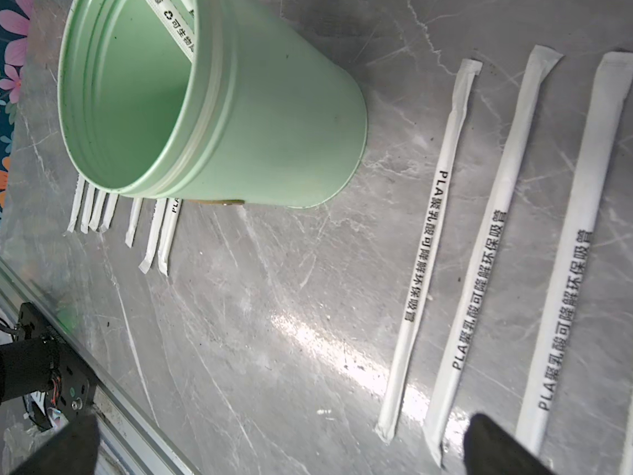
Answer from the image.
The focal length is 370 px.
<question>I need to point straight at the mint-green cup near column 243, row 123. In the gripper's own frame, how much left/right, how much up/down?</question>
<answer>12 millimeters to the left, then 53 millimeters up</answer>
